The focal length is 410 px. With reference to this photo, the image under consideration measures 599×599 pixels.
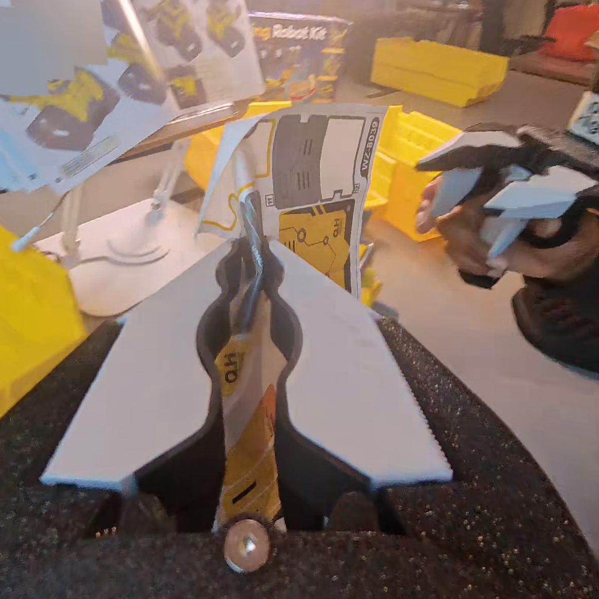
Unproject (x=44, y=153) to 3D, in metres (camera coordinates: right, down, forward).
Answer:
(-0.176, -0.101, 0.261)

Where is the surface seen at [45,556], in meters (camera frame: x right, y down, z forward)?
(-0.033, 0.033, 0.052)

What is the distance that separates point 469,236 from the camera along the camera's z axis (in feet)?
1.108

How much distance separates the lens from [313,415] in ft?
0.248

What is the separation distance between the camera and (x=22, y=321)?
1.144ft

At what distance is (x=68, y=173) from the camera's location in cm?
27.2

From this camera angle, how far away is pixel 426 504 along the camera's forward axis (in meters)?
0.064

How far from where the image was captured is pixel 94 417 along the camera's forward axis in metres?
0.070

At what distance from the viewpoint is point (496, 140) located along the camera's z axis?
289 mm

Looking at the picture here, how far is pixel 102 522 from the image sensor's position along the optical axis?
57 millimetres

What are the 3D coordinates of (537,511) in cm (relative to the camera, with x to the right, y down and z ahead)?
(3.4, 3.1, 6.5)

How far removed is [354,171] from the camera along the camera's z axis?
0.539 feet
